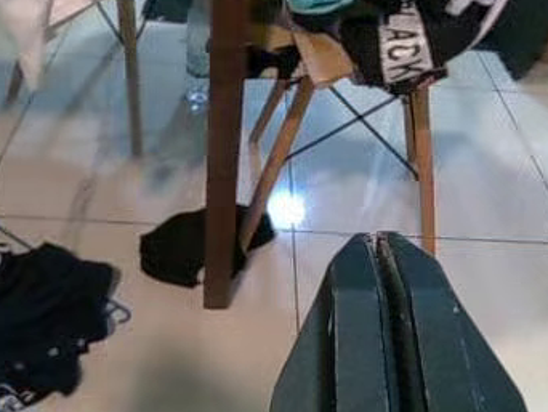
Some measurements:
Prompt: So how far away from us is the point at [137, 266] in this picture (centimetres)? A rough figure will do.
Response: Approx. 106 cm

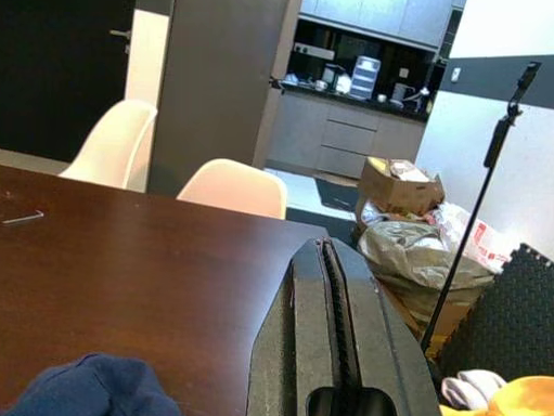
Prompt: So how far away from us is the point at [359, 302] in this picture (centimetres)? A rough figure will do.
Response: Approx. 8 cm

